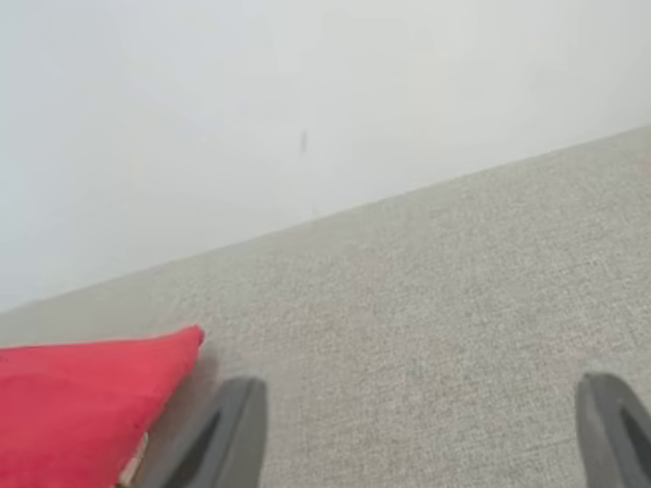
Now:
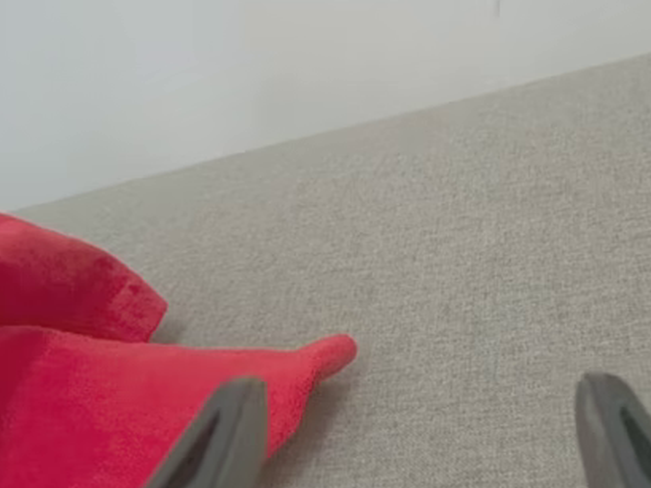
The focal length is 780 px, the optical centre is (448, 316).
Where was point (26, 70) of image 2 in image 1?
out of view
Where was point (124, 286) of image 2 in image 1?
out of view
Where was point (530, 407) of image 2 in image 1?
out of view
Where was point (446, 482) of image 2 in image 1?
out of view
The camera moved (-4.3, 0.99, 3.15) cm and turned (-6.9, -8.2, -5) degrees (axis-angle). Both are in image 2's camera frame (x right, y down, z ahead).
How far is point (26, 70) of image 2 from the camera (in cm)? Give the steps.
Same point in image 1: out of view, so can't triangulate
Depth ~ 58.4 cm
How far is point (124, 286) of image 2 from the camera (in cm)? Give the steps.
Same point in image 1: out of view, so can't triangulate
Depth ~ 24.7 cm
